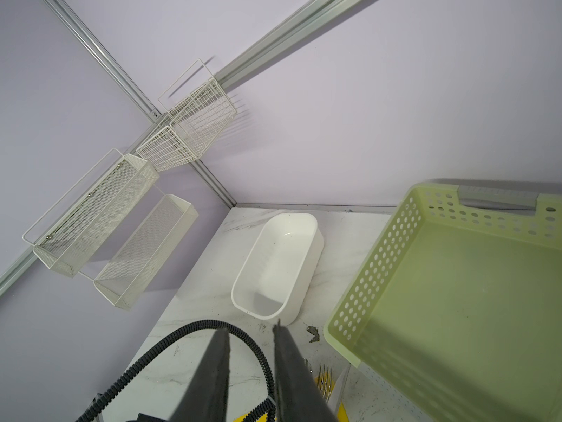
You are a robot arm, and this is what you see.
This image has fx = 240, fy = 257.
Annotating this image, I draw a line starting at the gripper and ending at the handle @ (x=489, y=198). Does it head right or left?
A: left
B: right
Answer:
B
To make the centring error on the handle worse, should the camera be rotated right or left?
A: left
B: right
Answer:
A
